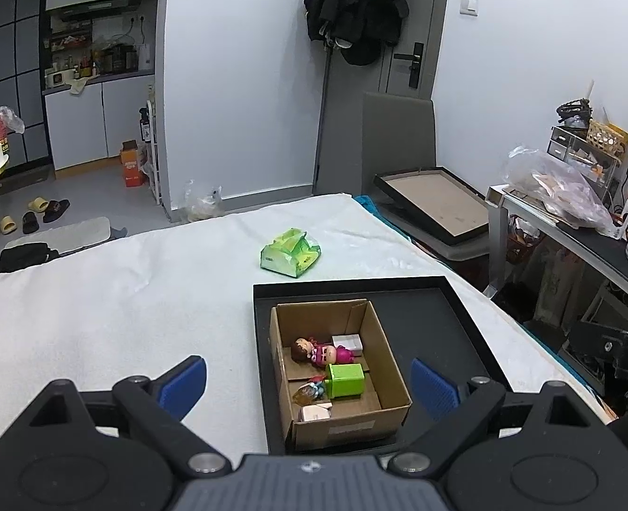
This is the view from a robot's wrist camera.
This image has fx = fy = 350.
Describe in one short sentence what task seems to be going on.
The robot seems to be sorting or packing small items using an open cardboard box.

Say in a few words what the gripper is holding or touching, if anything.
Nothing; the gripper is empty.

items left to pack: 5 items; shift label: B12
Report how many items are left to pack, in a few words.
5 items

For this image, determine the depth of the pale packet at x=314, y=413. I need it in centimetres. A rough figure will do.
43

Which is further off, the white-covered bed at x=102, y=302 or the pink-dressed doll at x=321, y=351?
white-covered bed

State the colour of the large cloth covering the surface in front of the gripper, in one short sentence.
The cloth is white.

